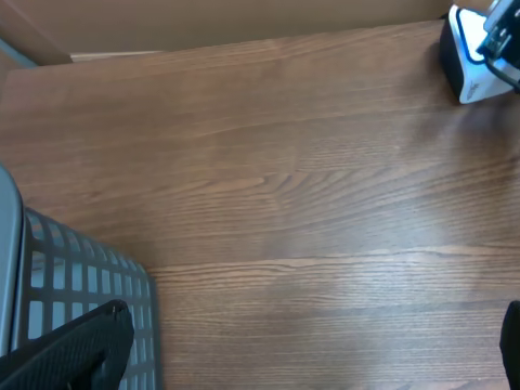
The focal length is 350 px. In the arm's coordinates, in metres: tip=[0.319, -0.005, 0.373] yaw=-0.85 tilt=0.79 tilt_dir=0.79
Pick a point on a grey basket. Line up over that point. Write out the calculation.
Grey basket: pixel (43, 274)
Where the gripper would land: (332, 317)
Gap right in the picture ≈ -0.219 m
Gap up in the picture ≈ 0.030 m
Picture right, in the arm's axes = (cos(yaw), sin(yaw)) = (cos(-0.85), sin(-0.85)) = (0.660, -0.751)
Picture up, in the arm's axes = (-sin(yaw), cos(yaw)) = (0.751, 0.660)
Move = gap right × picture right + gap up × picture up = -0.219 × (0.660, -0.751) + 0.030 × (0.751, 0.660) = (-0.122, 0.184) m
Target = tip + move = (0.319, -0.005) + (-0.122, 0.184) = (0.197, 0.179) m
Distance to move = √((-0.122)² + 0.184²) = 0.221 m
Lined up before moving (within 0.02 m)? 0.221 ≥ 0.02, so no
